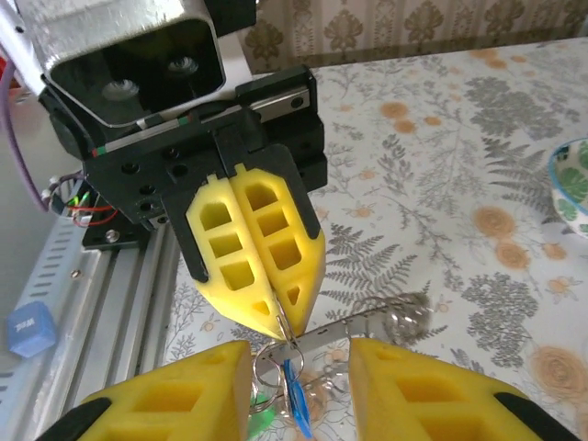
(1) With respect to the gripper, is the green-patterned bowl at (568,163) located on the left or on the right?
Solution: right
(2) Is the green-patterned bowl still farther away than 70 cm along the line the tool tip is pointing?
Solution: no
